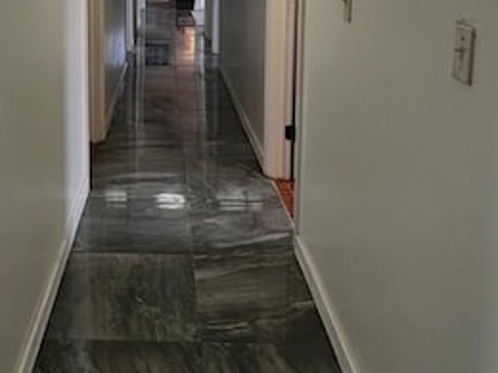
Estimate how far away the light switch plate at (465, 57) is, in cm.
142.6
